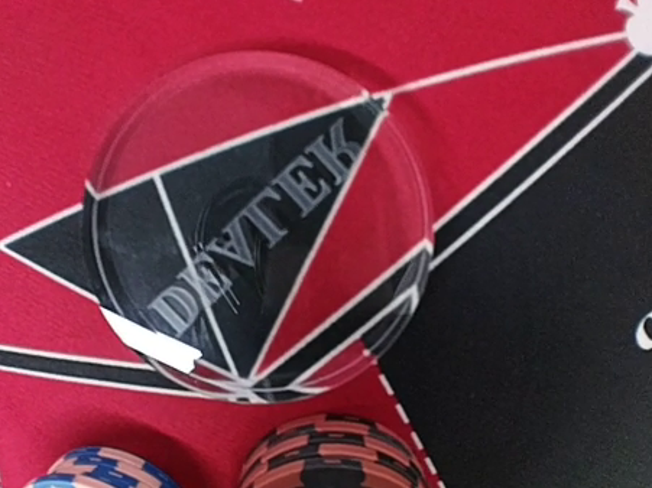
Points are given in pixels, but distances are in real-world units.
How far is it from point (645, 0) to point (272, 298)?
97 millimetres

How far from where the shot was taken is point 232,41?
8.3 cm

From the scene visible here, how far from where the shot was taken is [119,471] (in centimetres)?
9.0

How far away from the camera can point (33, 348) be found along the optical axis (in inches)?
3.67

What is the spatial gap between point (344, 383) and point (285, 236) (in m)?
0.032

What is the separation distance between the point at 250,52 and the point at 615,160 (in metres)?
0.072

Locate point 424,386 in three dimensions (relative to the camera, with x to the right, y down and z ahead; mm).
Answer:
(20, 28, 95)

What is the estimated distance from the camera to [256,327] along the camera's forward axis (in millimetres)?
87

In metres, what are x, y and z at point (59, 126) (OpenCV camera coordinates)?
(-0.051, -0.023, 0.085)

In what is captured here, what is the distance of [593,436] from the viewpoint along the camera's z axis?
0.098 metres

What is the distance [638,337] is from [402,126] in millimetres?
69

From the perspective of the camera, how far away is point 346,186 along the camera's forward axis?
83 millimetres

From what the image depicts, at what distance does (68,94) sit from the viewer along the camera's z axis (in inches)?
3.31

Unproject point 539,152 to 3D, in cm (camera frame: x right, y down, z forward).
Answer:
(4.0, -1.7, 8.7)

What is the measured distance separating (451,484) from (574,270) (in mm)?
53

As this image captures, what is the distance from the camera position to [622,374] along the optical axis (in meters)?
0.095

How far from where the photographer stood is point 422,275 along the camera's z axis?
0.085 metres

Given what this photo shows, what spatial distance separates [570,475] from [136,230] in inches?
4.29
